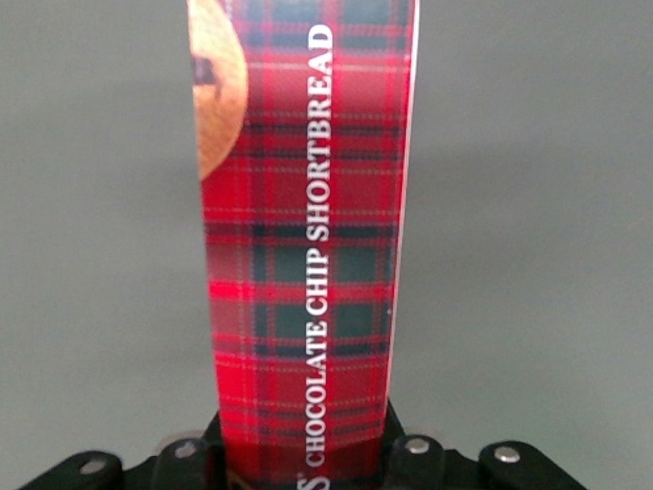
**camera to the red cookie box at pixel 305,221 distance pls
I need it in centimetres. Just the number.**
10.7

